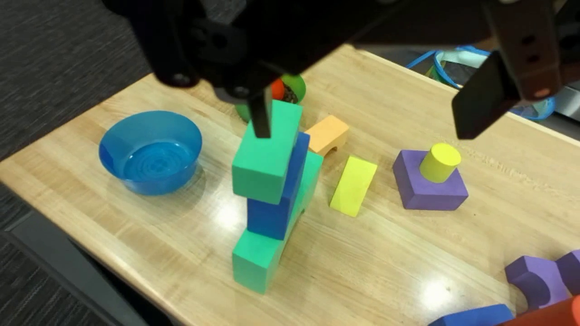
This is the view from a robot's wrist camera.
viewer distance to point (224, 179):
43.6 cm
